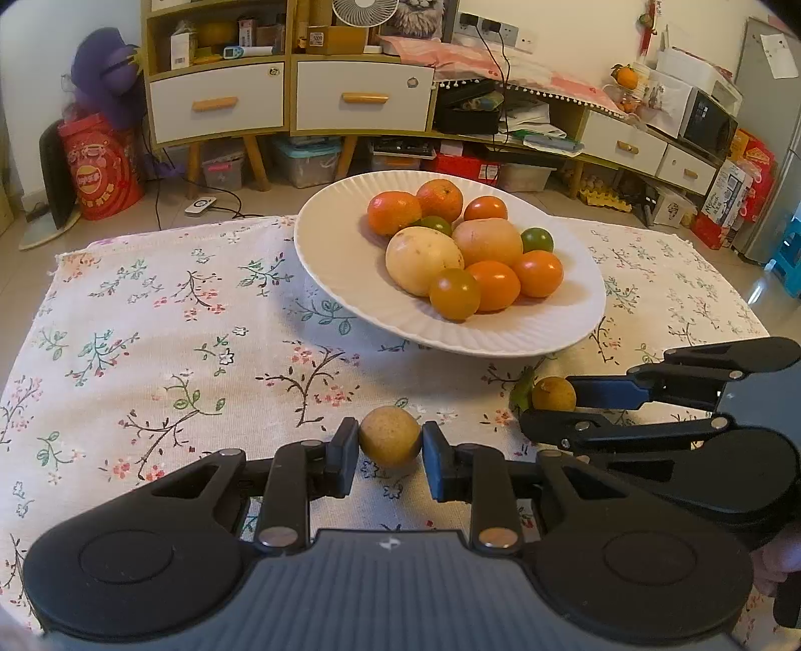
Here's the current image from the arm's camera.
Checking the pale yellow fruit at [390, 439] against the white paper plate at [340, 252], the one with less depth is the pale yellow fruit.
The breadth of the pale yellow fruit at [390, 439] is about 2.6 cm.
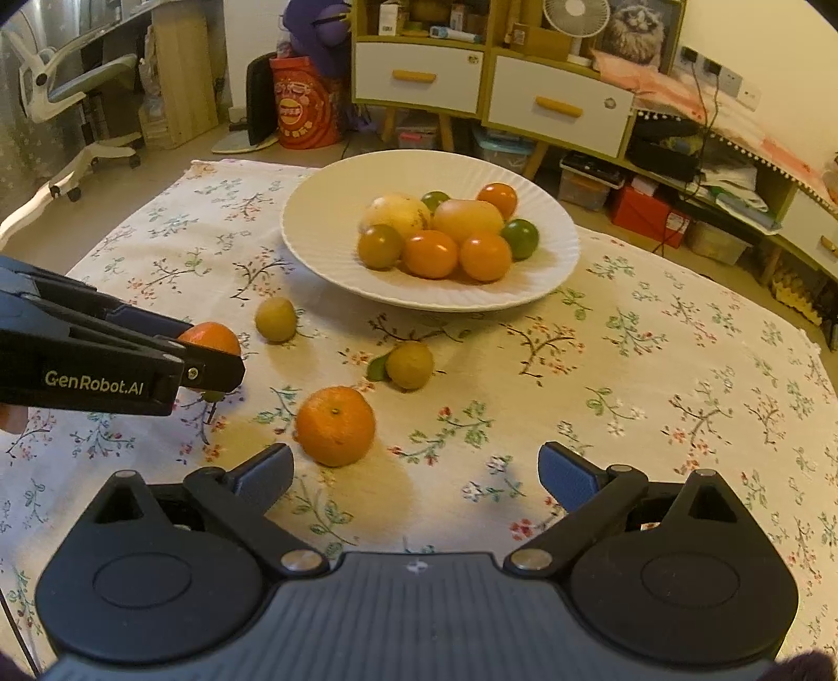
Checking the plate at [324, 209] against the larger pale orange fruit at [335, 421], the one with less depth is the larger pale orange fruit.
The breadth of the larger pale orange fruit at [335, 421] is about 3.7 cm.
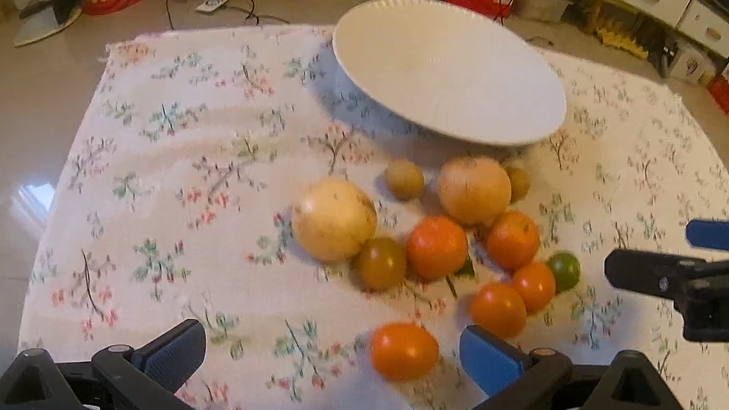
Checking the floral cloth at [200, 138] against the green tomato at [565, 268], the one with less depth is the green tomato.
The breadth of the pale round fruit at [334, 217] is about 4.8 cm.
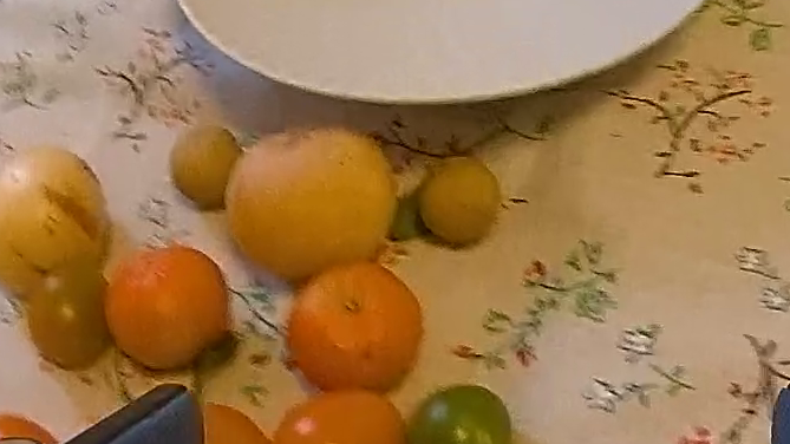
The breadth of the large orange at [353, 331] is about 3.7 cm.
